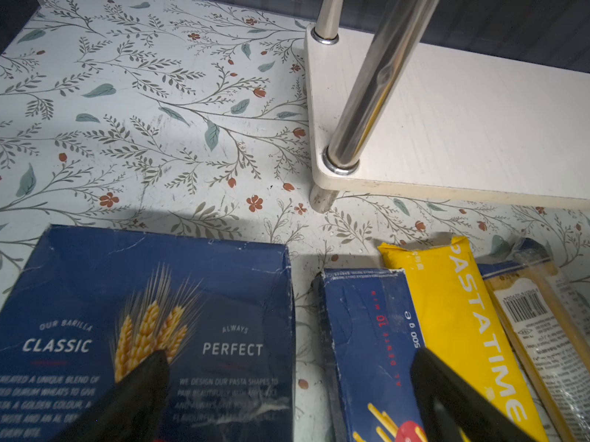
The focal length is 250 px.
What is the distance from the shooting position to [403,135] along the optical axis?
224mm

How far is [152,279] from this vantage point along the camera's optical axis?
5.24 inches

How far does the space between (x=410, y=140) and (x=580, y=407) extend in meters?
0.227

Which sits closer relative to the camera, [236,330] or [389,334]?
[236,330]

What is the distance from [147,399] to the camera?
79mm

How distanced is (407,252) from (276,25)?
14.49 inches

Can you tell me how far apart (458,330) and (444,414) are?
14.3 cm

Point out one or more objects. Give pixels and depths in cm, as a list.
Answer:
- wide Barilla box [127, 291]: 12.8 cm

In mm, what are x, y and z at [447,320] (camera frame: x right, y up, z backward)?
(120, -73, -198)

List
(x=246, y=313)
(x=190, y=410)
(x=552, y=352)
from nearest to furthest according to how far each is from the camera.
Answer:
(x=190, y=410), (x=246, y=313), (x=552, y=352)

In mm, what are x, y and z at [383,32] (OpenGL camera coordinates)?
(43, 85, -121)

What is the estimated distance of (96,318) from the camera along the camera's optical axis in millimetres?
120

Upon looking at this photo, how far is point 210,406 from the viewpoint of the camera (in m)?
0.112

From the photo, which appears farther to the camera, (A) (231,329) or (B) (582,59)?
(B) (582,59)

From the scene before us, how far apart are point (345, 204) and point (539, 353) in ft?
0.633

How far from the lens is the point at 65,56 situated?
0.279 metres

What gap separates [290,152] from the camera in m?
0.277

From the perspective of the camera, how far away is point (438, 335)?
19.4 cm
